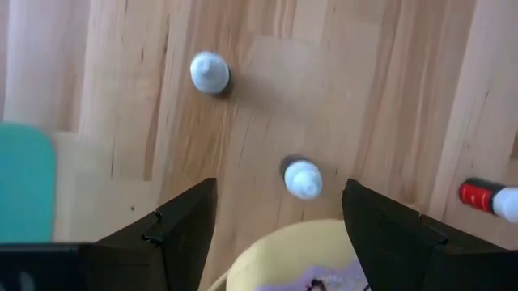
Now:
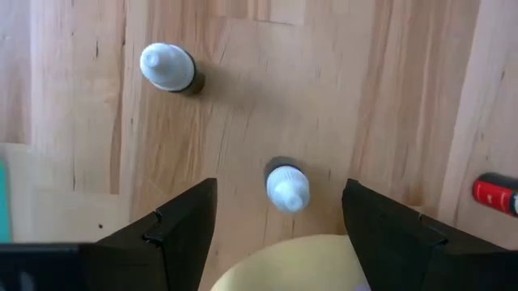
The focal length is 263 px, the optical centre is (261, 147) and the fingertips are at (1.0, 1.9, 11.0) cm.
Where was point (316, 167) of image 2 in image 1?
[325, 164]
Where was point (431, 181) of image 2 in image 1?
[424, 182]
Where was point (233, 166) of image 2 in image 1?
[253, 160]
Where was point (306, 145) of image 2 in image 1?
[317, 146]
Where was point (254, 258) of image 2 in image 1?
[267, 240]
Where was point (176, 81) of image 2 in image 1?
[215, 85]
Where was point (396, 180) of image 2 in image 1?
[393, 180]
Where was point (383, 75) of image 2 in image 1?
[385, 91]
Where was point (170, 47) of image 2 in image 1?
[216, 57]
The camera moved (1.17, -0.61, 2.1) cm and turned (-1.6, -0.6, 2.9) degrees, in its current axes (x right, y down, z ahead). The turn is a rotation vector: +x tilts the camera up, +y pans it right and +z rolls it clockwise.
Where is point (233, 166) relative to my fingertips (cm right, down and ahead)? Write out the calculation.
In image 1: (253, 160)
Lens distortion: small
Without the rotation = (253, 160) rotated by (1.6, 0.6, -2.9) degrees = (256, 153)
Disparity in x = 256 - 233 = 23 px
Pixels from centre = 256 - 261 = -5 px
Depth = (focal length * move right - pixels from centre * move ahead) / disparity = (263 * 1.17 - (-5) * 2.1) / 23 = (307.71 - (-10.5)) / 23 = 318.21 / 23 = 13.8 cm
Right of the camera = (x - centre x) * depth / focal length = (233 - 261) * 13.8 / 263 = -1.5 cm
Down from the camera = (y - centre y) * depth / focal length = (166 - 147) * 13.8 / 263 = 1.0 cm
Offset = (right, down, depth) - fingertips = (-1.5, 1.0, 13.8) - (1.0, 1.9, 11.0) = (-2.5, -0.9, 2.8) cm
Would the fingertips close on that exact spot? no
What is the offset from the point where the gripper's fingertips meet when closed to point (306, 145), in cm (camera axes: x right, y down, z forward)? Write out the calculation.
In image 1: (317, 146)
Lens distortion: small
Without the rotation = (317, 146) rotated by (1.6, 0.6, -2.9) degrees = (320, 136)
Disparity in x = 320 - 306 = 14 px
Pixels from centre = 320 - 261 = 59 px
Depth = (focal length * move right - pixels from centre * move ahead) / disparity = (263 * 1.17 - 59 * 2.1) / 14 = (307.71 - 123.9) / 14 = 183.81 / 14 = 13.1 cm
Right of the camera = (x - centre x) * depth / focal length = (306 - 261) * 13.1 / 263 = 2.2 cm
Down from the camera = (y - centre y) * depth / focal length = (145 - 147) * 13.1 / 263 = -0.1 cm
Offset = (right, down, depth) - fingertips = (2.2, -0.1, 13.1) - (1.0, 1.9, 11.0) = (1.2, -2.0, 2.1) cm
Would the fingertips close on that exact spot? no
